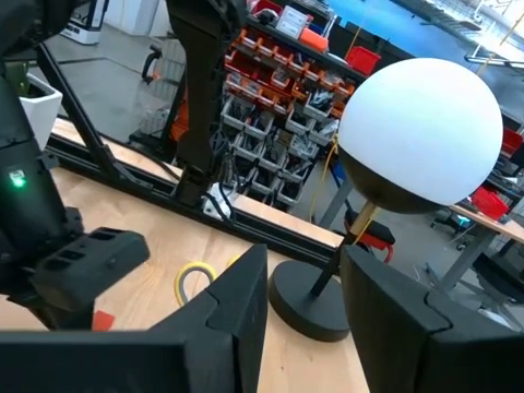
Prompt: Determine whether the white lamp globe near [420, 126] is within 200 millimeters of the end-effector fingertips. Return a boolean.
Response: false

